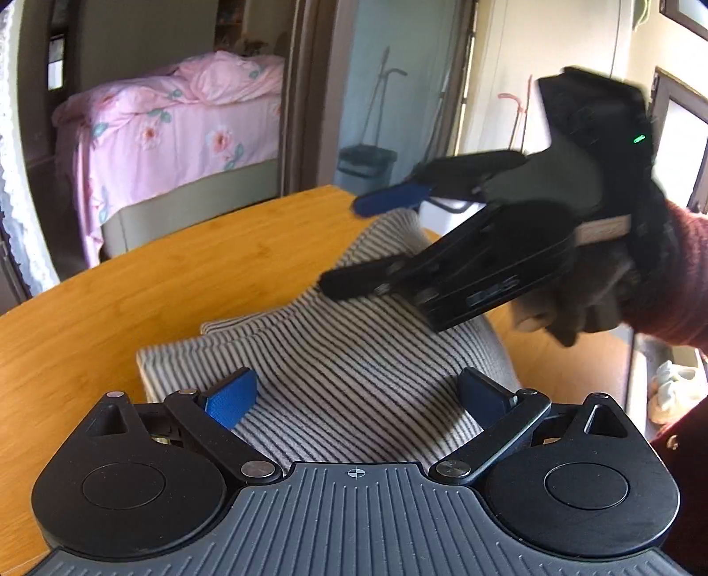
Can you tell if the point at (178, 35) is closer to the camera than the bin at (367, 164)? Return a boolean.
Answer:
false
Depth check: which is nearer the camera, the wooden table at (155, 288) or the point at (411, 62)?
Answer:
the wooden table at (155, 288)
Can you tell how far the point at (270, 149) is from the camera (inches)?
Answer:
about 53.8 in
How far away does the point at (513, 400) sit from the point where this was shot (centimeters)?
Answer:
about 9.4 cm
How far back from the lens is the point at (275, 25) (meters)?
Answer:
about 2.404 m
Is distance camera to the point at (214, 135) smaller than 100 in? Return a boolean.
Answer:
true
